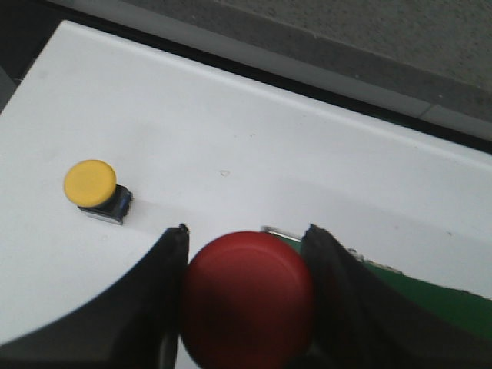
Grasp planning: width of the yellow button (m)? Just the number. Answer: 0.037
Estimate the camera's range to the yellow button. (in m) Just the number. Answer: 0.285
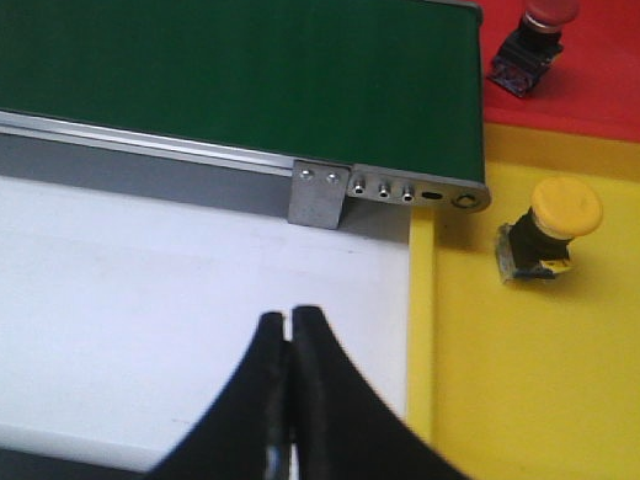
Estimate the camera's range to the red tray at (613,85). (in m) Just the number. Answer: 0.483
